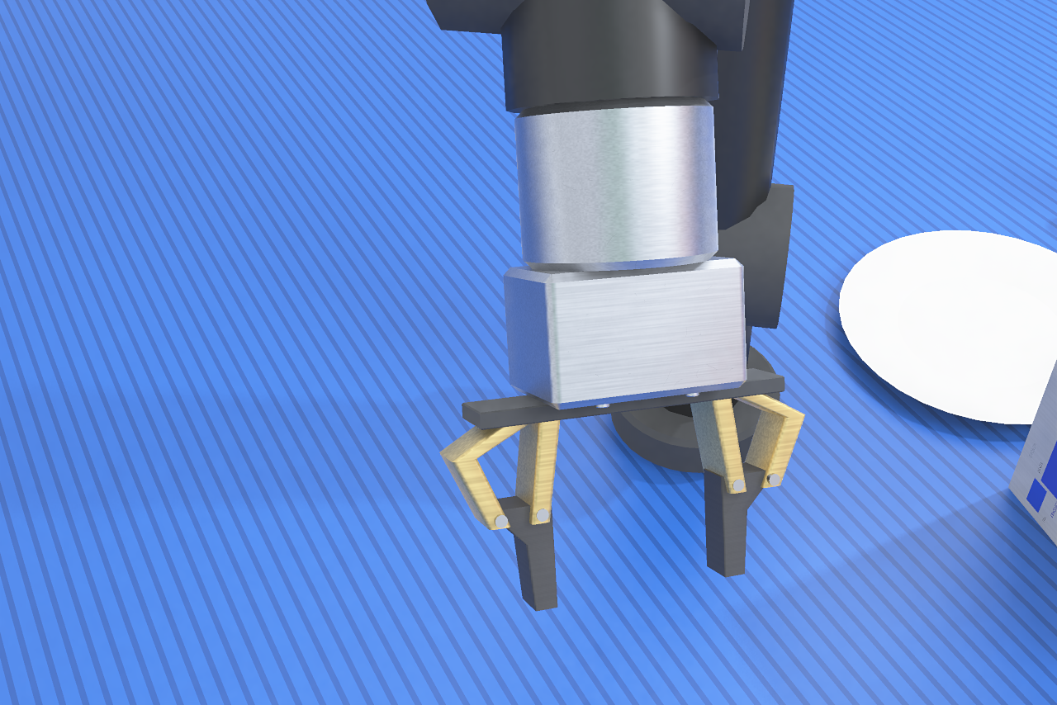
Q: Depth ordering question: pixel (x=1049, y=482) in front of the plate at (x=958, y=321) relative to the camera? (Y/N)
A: Y
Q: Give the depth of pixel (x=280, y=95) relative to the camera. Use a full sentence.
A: Looking through the camera, pixel (x=280, y=95) is about 128.5 centimetres away.
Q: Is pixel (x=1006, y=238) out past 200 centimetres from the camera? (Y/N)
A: N
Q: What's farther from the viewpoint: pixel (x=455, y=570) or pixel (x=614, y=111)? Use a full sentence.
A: Comparing pixel (x=455, y=570) with pixel (x=614, y=111), the object at greater depth is pixel (x=455, y=570).
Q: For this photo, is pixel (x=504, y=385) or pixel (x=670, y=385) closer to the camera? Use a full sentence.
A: Looking at pixel (x=504, y=385) and pixel (x=670, y=385), the camera sits closer to pixel (x=670, y=385).
